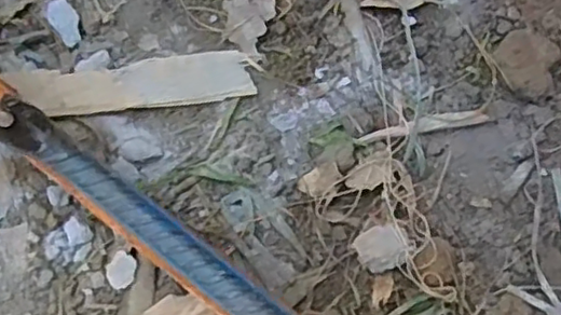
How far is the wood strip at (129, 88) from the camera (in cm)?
50.3
